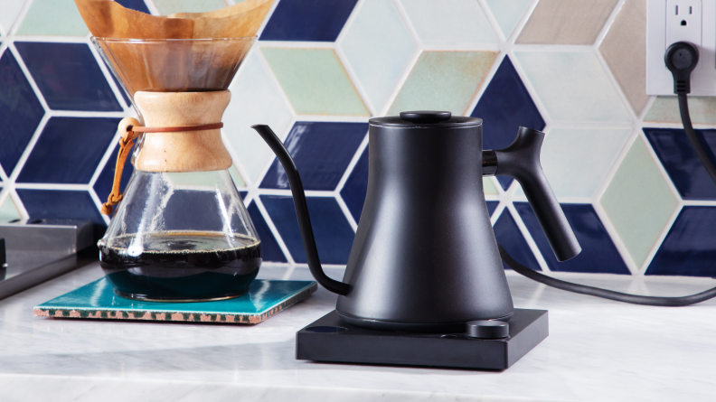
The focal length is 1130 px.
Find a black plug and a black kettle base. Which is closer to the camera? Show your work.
Black plug: pixel (682, 65), depth: about 107.2 cm
Black kettle base: pixel (420, 345), depth: about 80.5 cm
Comparison: 80.5 < 107.2
Answer: black kettle base
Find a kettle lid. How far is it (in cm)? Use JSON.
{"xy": [426, 120], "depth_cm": 82.5}
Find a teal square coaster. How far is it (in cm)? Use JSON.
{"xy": [161, 311], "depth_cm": 93.2}
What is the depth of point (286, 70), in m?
1.17
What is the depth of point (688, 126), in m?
1.07
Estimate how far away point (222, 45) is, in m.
0.94
